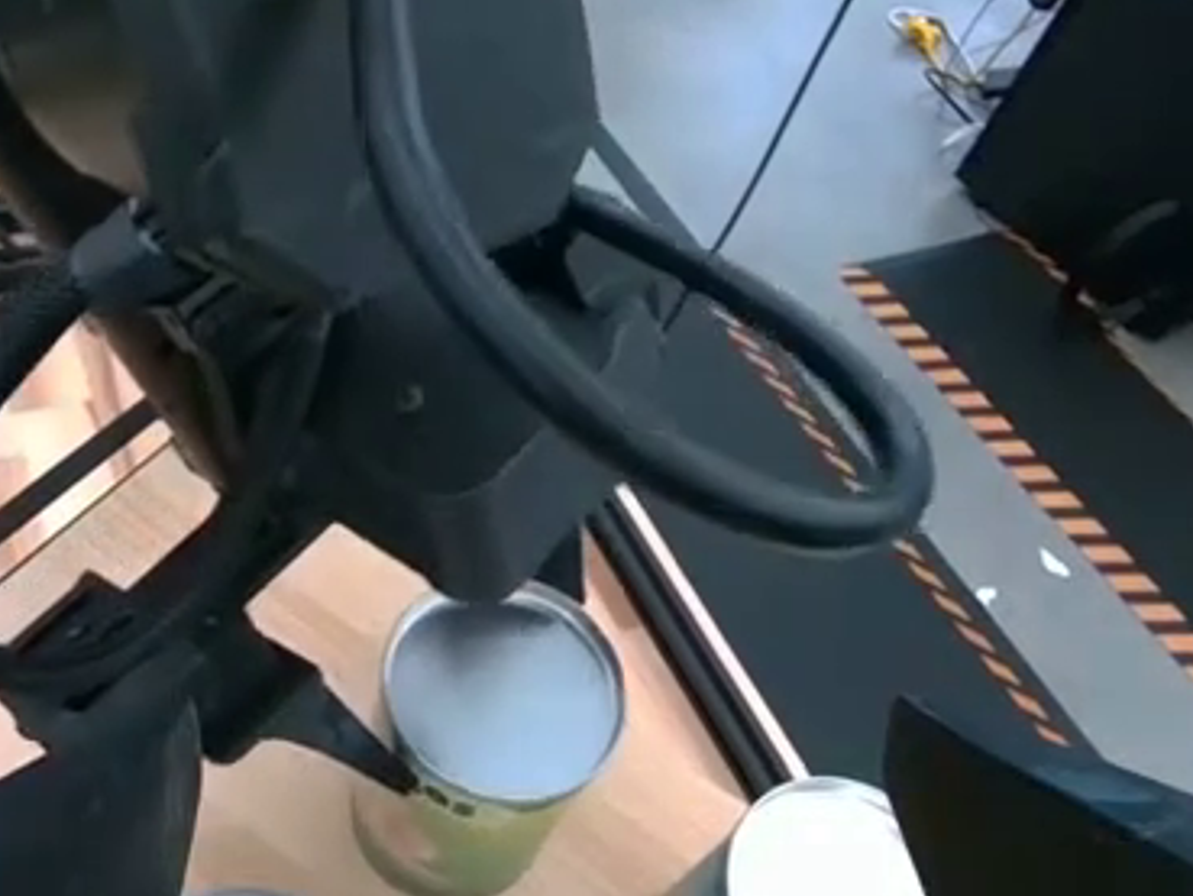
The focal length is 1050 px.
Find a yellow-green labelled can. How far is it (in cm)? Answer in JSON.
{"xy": [502, 671], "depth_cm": 27.8}
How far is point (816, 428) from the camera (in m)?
1.93
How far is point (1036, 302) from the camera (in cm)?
224.7
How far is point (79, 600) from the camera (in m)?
0.23
